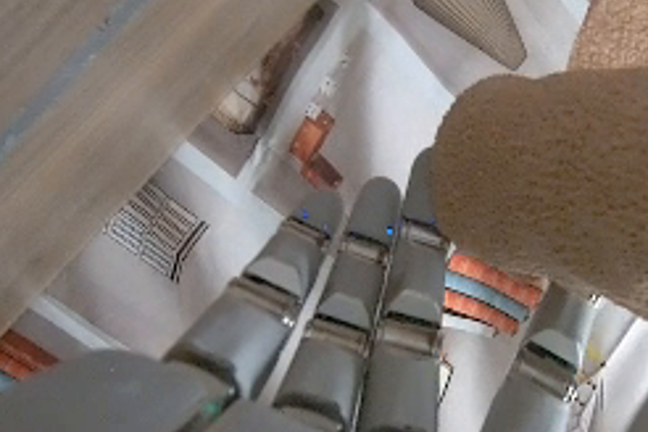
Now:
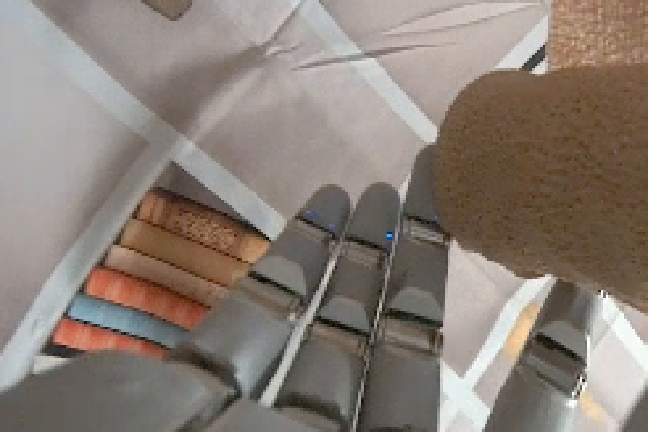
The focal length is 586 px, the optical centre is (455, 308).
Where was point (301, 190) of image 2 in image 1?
hidden
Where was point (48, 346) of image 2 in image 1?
hidden
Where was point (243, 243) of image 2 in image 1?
hidden
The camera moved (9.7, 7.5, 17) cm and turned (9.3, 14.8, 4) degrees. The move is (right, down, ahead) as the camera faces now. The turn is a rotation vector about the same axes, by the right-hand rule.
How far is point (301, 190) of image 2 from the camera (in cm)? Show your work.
Match in image 1: hidden, so can't triangulate
Estimated depth ≈ 44.5 cm
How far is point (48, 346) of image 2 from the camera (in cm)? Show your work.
Match in image 1: hidden, so can't triangulate
Estimated depth ≈ 39.1 cm
